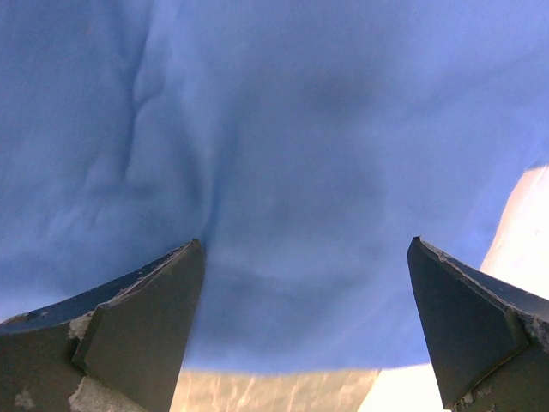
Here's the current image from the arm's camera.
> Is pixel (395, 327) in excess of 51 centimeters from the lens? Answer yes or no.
no
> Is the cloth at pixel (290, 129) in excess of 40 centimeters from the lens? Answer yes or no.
no
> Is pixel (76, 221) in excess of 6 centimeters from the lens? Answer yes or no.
yes
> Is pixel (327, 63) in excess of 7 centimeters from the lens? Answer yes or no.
yes
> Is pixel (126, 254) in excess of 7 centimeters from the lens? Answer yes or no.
yes
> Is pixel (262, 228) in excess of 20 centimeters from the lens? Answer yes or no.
no
